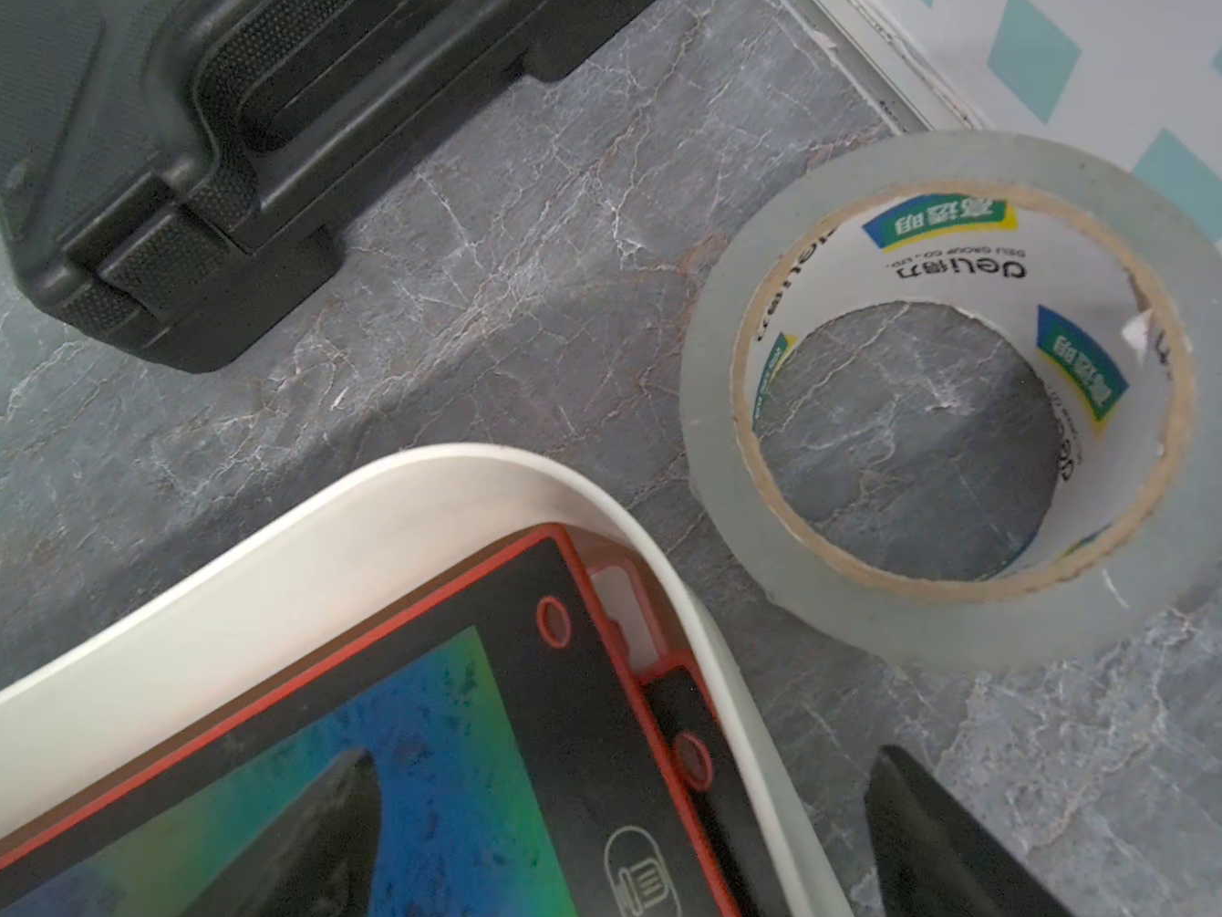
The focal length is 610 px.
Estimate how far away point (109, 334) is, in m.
0.19
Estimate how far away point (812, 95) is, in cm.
19.8
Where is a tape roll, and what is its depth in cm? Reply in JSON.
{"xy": [995, 224], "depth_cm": 13.4}
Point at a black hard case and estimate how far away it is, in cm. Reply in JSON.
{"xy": [210, 76], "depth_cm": 19.1}
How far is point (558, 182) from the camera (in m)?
0.21
